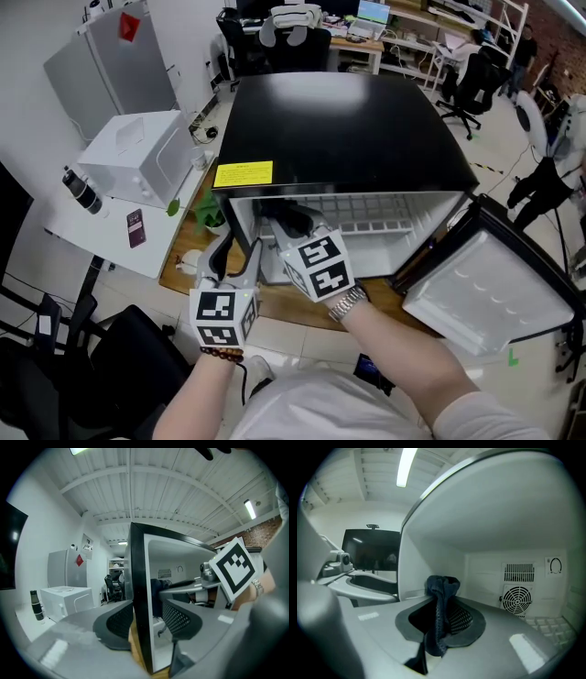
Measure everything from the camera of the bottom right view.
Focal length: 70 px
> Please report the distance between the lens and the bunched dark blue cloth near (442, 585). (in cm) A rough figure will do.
~10 cm
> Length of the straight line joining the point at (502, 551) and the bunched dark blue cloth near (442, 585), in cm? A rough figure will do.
~19 cm
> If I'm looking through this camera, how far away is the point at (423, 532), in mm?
~103 mm
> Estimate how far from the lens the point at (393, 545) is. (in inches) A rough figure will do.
~41 in
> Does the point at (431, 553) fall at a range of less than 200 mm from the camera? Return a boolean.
true
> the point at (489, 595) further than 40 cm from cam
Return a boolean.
false
